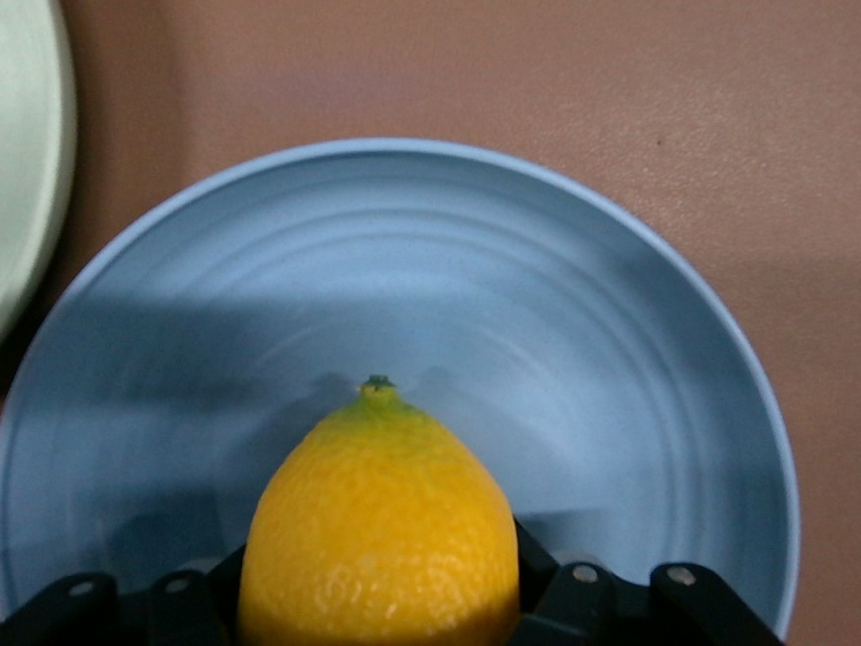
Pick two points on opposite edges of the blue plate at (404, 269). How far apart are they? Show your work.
Physical size ≈ 17.6 cm
Edges: (16, 375), (772, 392)
Size in pixels = √((772 - 16)² + (392 - 375)²) = 756 px
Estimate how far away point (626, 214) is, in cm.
11.7
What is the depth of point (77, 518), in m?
0.14
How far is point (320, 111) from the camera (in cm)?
14.1
